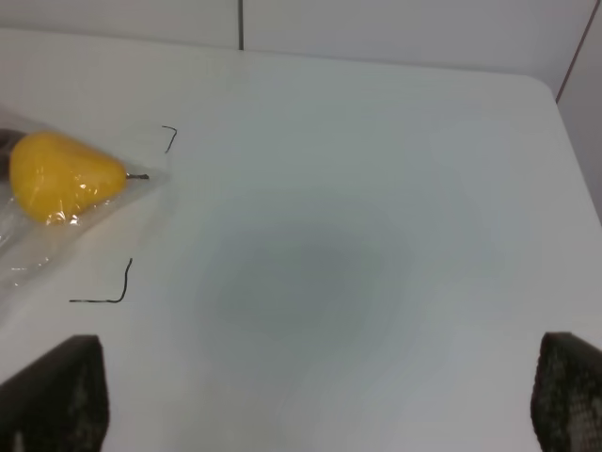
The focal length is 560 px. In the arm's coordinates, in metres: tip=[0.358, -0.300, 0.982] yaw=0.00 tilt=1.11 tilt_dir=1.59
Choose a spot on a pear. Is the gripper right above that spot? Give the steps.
Pear: pixel (61, 176)
Where the gripper would land: below the image
Gap right in the image ≈ -0.215 m
Gap up in the image ≈ 0.305 m
Image right, in the arm's axes = (cos(yaw), sin(yaw)) = (cos(0.00), sin(0.00)) = (1.000, 0.000)
Image up, in the arm's axes = (-sin(yaw), cos(yaw)) = (0.000, 1.000)
Move = gap right × image right + gap up × image up = -0.215 × (1.000, 0.000) + 0.305 × (0.000, 1.000) = (-0.215, 0.305) m
Goal = tip + move = (0.358, -0.300) + (-0.215, 0.305) = (0.143, 0.005) m
Distance to move = √((-0.215)² + 0.305²) = 0.373 m
Lined up (within 0.02 m)? 0.373 ≥ 0.02, so no
